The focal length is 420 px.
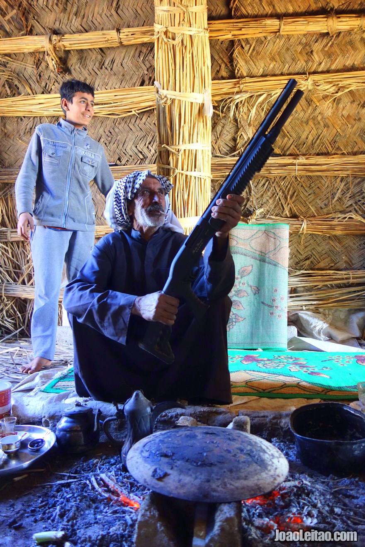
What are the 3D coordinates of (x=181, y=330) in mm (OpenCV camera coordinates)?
(-7, 280, 2037)

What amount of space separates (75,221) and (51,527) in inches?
82.2

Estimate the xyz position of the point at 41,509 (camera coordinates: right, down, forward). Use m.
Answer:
(-0.48, 0.81, 1.42)

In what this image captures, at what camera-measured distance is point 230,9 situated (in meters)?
3.69

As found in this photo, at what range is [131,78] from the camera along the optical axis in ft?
12.3

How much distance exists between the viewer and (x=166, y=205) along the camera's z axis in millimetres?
2449

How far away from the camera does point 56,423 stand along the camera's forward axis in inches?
80.5

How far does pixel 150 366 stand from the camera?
2039 millimetres

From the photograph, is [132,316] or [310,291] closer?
[132,316]

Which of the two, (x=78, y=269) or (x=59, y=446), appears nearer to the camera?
(x=59, y=446)

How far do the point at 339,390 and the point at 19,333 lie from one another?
124 inches

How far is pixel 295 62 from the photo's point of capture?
3721 mm

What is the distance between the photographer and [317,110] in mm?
3783

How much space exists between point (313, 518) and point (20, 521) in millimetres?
935

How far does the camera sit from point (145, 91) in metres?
3.65

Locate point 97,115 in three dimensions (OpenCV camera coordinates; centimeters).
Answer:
(-78, -144, 378)

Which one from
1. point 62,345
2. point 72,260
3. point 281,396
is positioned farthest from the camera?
point 62,345

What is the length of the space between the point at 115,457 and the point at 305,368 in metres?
1.43

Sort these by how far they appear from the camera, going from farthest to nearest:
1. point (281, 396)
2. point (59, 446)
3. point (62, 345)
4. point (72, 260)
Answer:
point (62, 345) → point (72, 260) → point (281, 396) → point (59, 446)

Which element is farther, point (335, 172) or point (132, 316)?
point (335, 172)

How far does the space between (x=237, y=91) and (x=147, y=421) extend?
3.14 meters

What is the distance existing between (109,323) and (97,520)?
76 cm

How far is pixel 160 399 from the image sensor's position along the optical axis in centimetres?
207
